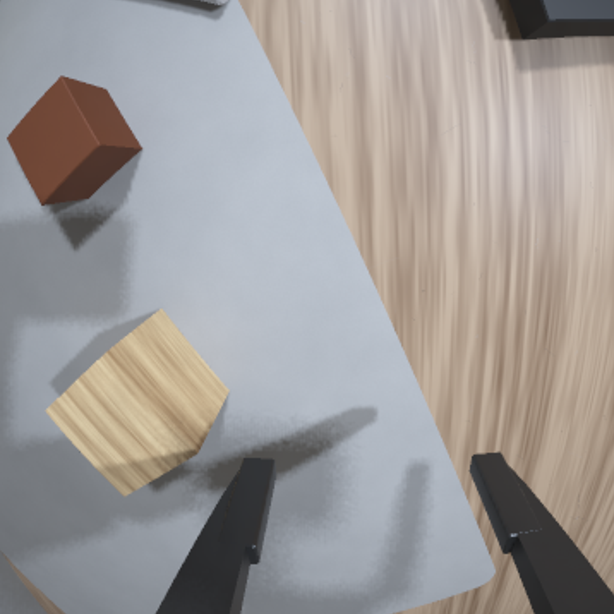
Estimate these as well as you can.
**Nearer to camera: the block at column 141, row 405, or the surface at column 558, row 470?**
The block at column 141, row 405 is nearer.

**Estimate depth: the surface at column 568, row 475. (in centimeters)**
The surface at column 568, row 475 sits about 19.1 cm away.

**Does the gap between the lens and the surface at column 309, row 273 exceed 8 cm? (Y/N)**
Y

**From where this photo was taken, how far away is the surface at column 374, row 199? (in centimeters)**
About 15.9 cm from the camera.

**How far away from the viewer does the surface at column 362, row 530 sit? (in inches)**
Estimated at 8.3 in.

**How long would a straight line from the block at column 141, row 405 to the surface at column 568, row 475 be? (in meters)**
Roughly 0.220 m.

